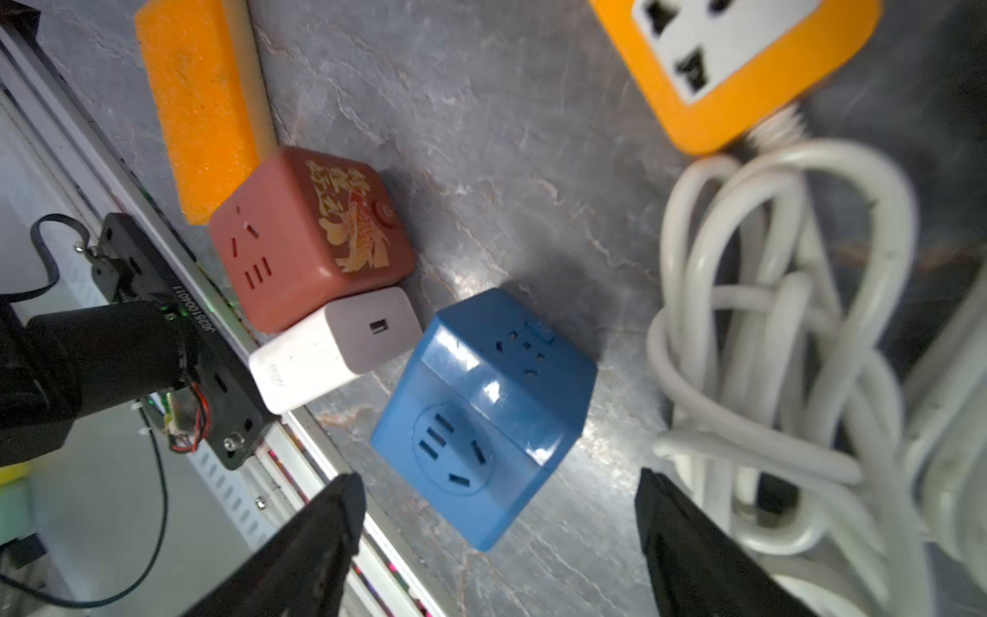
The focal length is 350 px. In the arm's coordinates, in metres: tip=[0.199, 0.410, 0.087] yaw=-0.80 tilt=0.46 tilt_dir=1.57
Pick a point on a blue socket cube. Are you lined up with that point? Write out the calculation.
Blue socket cube: pixel (478, 429)
Spot straight below the gripper: (512, 468)
Offset right in the image ≈ -0.011 m
Offset up in the image ≈ 0.010 m
Image right, in the arm's axes = (cos(yaw), sin(yaw)) = (cos(-0.80), sin(-0.80)) = (0.697, -0.717)
Image up, in the arm's axes = (-sin(yaw), cos(yaw)) = (0.717, 0.697)
Move = offset right * image right + offset up * image up = -0.011 * (0.697, -0.717) + 0.010 * (0.717, 0.697) = (0.000, 0.015) m
New position = tip + move = (0.199, 0.410) + (0.000, 0.015) = (0.199, 0.425) m
Length of the move = sqrt(0.000^2 + 0.015^2) = 0.015 m
Lined up (within 0.02 m)? 0.015 < 0.02, so yes
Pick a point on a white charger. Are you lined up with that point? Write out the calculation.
White charger: pixel (365, 328)
Spot straight below the gripper: (512, 468)
Offset right in the image ≈ -0.075 m
Offset up in the image ≈ 0.031 m
Image right, in the arm's axes = (cos(yaw), sin(yaw)) = (cos(-0.80), sin(-0.80)) = (0.697, -0.717)
Image up, in the arm's axes = (-sin(yaw), cos(yaw)) = (0.717, 0.697)
Move = offset right * image right + offset up * image up = -0.075 * (0.697, -0.717) + 0.031 * (0.717, 0.697) = (-0.030, 0.075) m
New position = tip + move = (0.199, 0.410) + (-0.030, 0.075) = (0.169, 0.485) m
Length of the move = sqrt((-0.030)^2 + 0.075^2) = 0.081 m
Lined up (within 0.02 m)? 0.081 >= 0.02, so no
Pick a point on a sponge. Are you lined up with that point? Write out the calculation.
Sponge: pixel (193, 35)
Spot straight below the gripper: (512, 468)
Offset right in the image ≈ -0.191 m
Offset up in the image ≈ 0.168 m
Image right, in the arm's axes = (cos(yaw), sin(yaw)) = (cos(-0.80), sin(-0.80)) = (0.697, -0.717)
Image up, in the arm's axes = (-sin(yaw), cos(yaw)) = (0.717, 0.697)
Move = offset right * image right + offset up * image up = -0.191 * (0.697, -0.717) + 0.168 * (0.717, 0.697) = (-0.013, 0.254) m
New position = tip + move = (0.199, 0.410) + (-0.013, 0.254) = (0.186, 0.664) m
Length of the move = sqrt((-0.013)^2 + 0.254^2) = 0.254 m
Lined up (within 0.02 m)? 0.254 >= 0.02, so no
